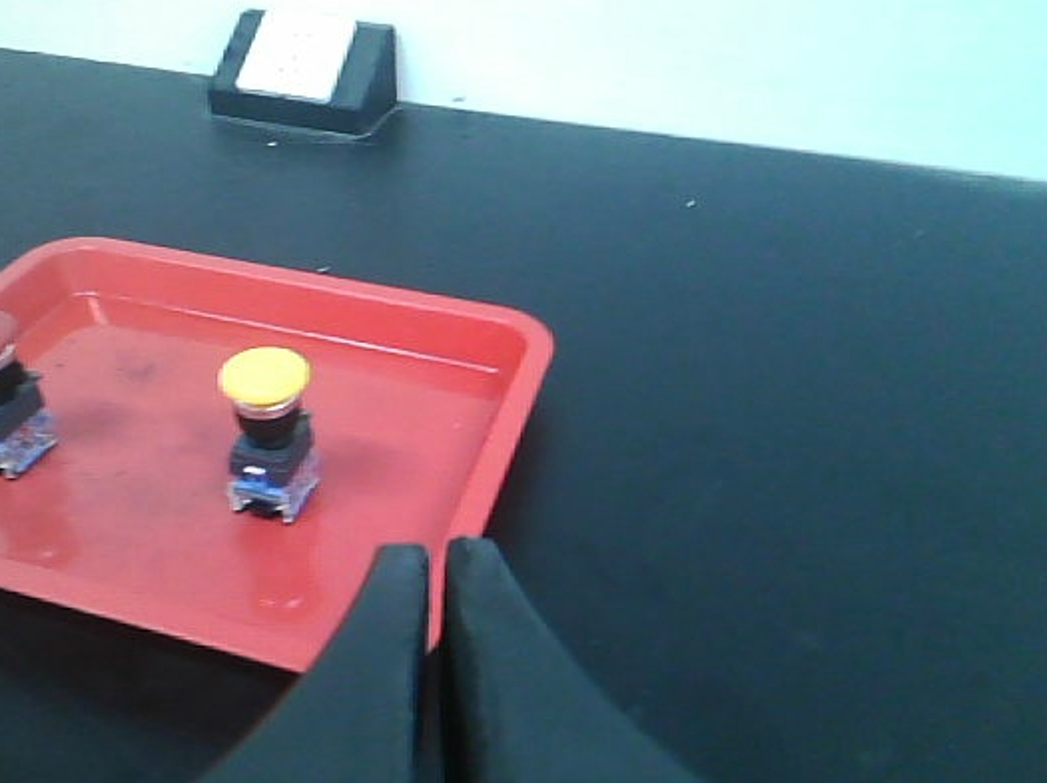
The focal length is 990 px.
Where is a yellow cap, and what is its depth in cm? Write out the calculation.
Location: (264, 375)
Endpoints: (218, 377), (308, 377)
Apparent size = 308 - 218 = 90 px
True size ≈ 3.9 cm
Depth = focal length · true size / apparent size = 990 · 3.9 / 90 = 42.9 cm
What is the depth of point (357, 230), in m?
0.705
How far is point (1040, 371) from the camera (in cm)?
57.0
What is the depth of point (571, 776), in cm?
7.1
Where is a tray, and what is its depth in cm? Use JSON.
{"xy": [118, 528], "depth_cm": 45.8}
